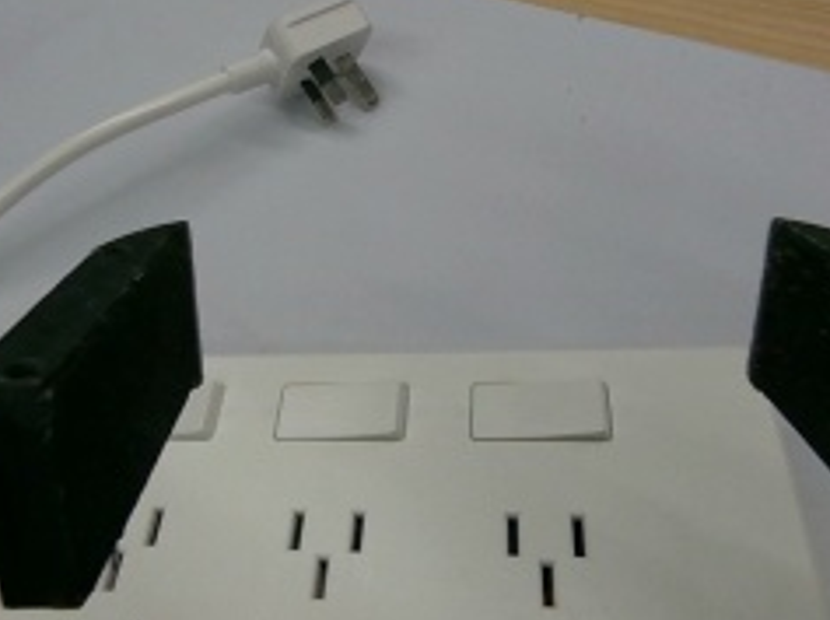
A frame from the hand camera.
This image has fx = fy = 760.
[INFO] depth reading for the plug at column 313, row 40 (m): 0.257
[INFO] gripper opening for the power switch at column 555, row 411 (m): 0.012
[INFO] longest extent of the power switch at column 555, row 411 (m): 0.028
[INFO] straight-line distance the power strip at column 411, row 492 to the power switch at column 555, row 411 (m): 0.035
